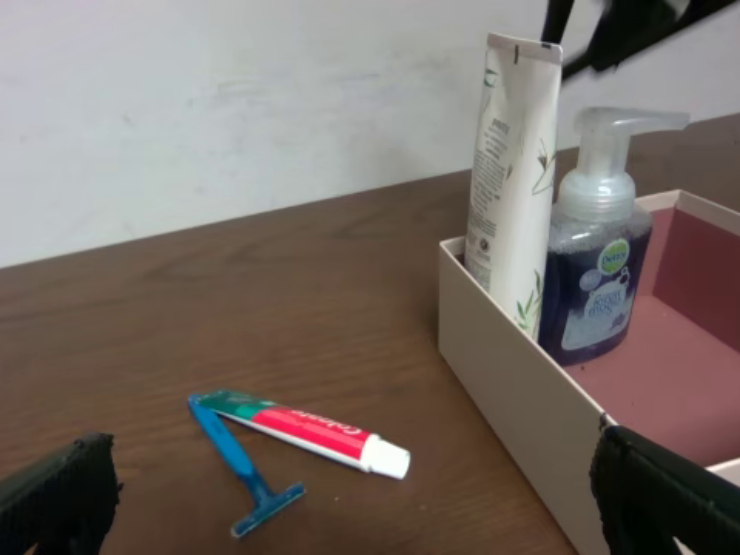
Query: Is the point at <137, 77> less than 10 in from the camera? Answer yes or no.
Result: no
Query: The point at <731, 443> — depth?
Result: 11.4 in
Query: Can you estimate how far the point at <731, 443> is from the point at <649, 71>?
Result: 23.3 in
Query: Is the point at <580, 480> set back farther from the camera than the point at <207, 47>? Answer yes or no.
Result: no
